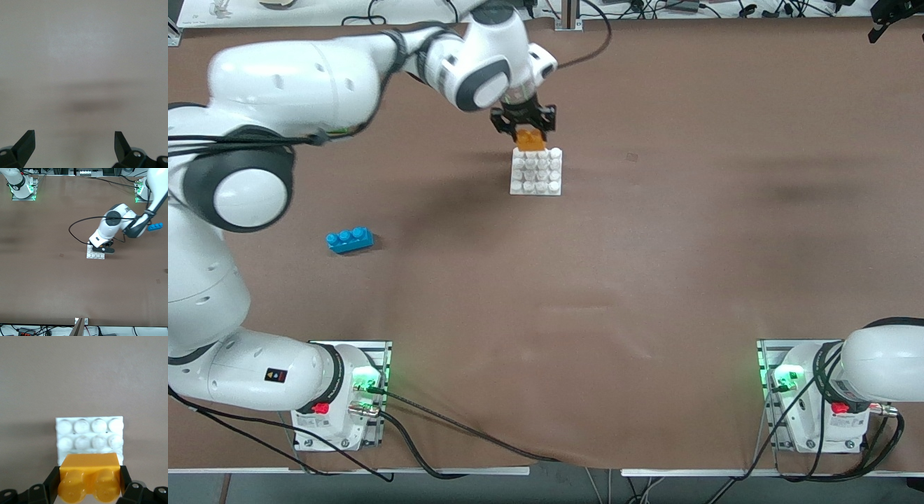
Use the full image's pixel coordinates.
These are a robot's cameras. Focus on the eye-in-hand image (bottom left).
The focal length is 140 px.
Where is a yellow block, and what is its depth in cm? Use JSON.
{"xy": [89, 473], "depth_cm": 13.8}
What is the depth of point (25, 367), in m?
0.251
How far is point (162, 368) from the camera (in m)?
0.278
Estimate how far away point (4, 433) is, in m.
0.261
